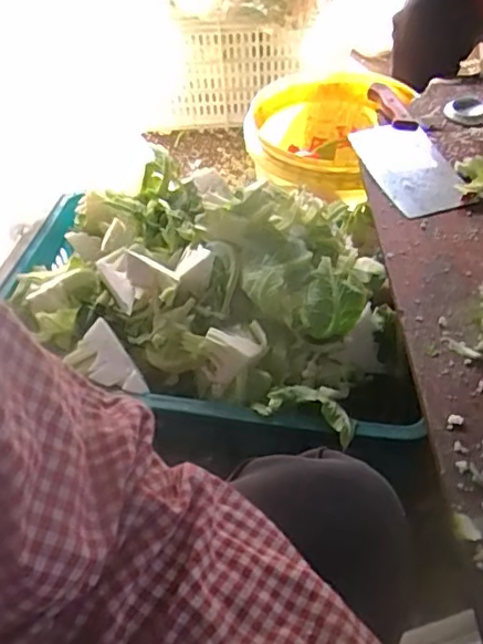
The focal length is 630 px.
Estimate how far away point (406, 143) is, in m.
0.801
